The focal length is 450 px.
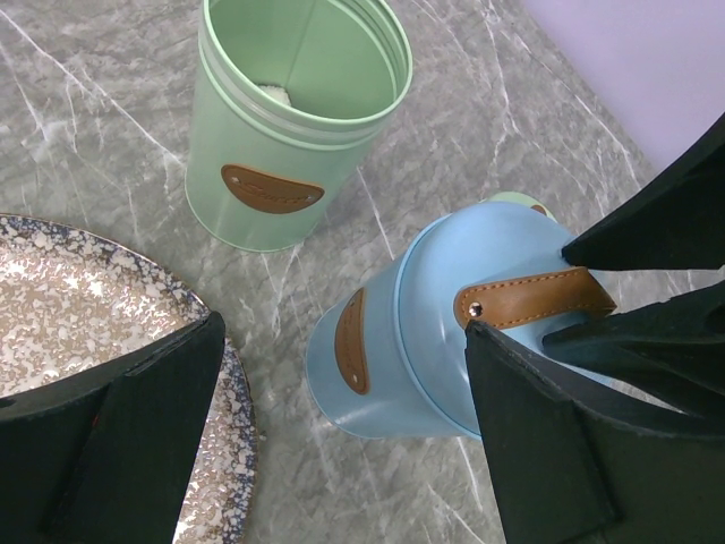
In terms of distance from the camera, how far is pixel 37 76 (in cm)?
30.6

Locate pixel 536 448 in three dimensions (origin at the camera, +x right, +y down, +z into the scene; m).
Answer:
(0.035, 0.035, 0.089)

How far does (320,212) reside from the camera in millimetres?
297

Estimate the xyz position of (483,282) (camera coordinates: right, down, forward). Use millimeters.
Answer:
(49, 3, 179)

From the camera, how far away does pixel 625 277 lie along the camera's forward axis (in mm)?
484

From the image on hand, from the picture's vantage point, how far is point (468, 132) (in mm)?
460

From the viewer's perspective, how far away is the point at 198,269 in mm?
306

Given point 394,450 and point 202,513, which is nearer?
point 202,513

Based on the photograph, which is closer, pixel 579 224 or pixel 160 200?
pixel 160 200

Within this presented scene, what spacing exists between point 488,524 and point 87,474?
1.071 ft

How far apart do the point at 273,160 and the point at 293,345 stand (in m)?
0.143

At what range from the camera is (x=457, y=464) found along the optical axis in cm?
33.4

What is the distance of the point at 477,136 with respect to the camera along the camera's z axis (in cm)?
46.3

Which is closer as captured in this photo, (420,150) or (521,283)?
(521,283)

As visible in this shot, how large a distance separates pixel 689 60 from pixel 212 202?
1.978ft

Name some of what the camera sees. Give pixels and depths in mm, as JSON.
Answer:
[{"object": "open green canister", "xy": [296, 126], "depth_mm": 197}]

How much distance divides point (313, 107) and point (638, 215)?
8.83 inches

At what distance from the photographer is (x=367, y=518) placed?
0.296 metres
